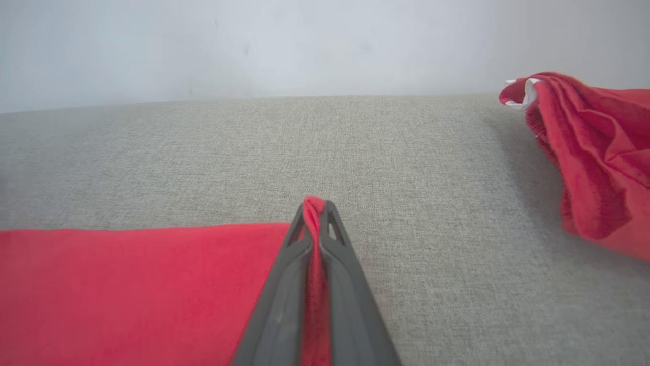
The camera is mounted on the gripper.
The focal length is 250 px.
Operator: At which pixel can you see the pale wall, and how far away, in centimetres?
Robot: (x=254, y=45), 37 cm
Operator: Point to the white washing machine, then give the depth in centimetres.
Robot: This image doesn't seem to have a white washing machine in it.
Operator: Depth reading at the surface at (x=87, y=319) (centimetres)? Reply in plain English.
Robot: Measured from the camera, the surface at (x=87, y=319) is 11 cm away.
